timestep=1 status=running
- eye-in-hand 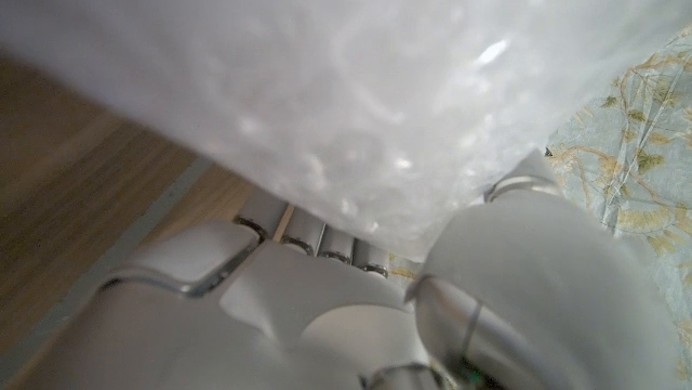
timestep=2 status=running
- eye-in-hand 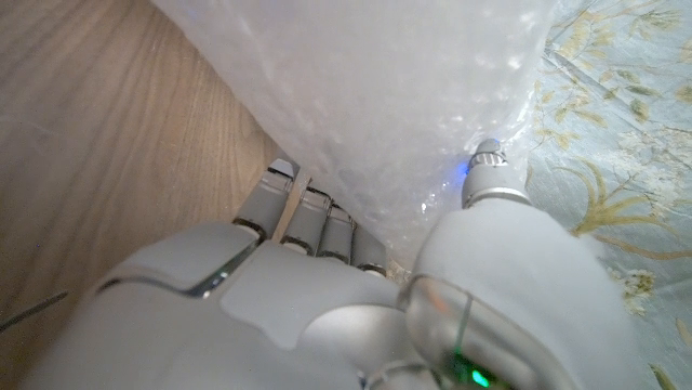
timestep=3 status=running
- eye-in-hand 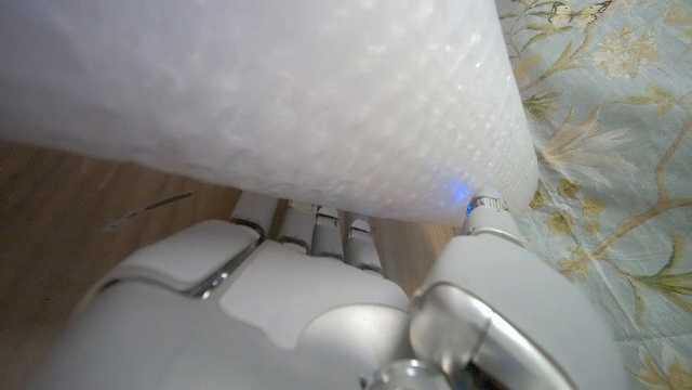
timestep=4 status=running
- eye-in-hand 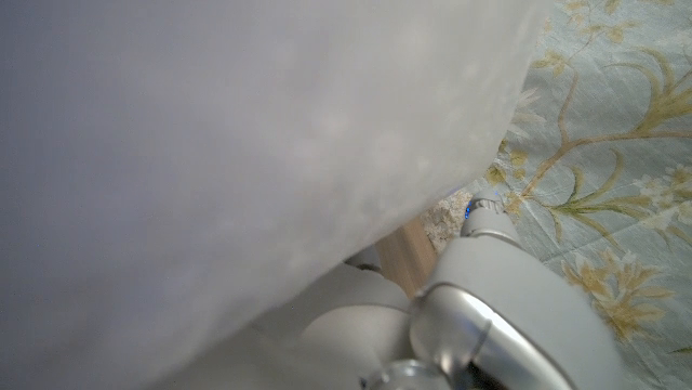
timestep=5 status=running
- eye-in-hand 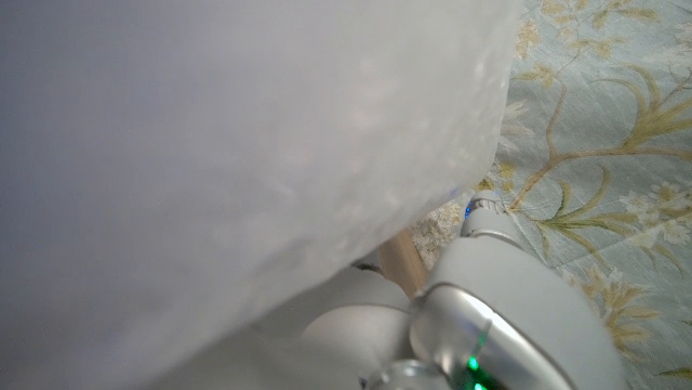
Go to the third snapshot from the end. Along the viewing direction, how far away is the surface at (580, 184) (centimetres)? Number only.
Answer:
37.0
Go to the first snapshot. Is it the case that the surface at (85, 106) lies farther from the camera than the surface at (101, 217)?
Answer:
no
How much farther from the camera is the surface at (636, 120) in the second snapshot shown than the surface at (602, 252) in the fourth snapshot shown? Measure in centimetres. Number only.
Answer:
6.2
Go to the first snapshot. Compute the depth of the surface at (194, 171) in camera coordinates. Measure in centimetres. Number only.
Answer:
25.0
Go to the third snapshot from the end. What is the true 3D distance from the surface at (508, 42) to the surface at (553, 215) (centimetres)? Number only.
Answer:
34.3
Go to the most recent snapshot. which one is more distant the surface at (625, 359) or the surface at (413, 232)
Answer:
surface at (413, 232)
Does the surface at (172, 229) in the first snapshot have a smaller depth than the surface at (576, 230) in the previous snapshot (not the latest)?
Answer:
yes
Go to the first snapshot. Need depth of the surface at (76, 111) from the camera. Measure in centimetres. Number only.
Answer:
15.9
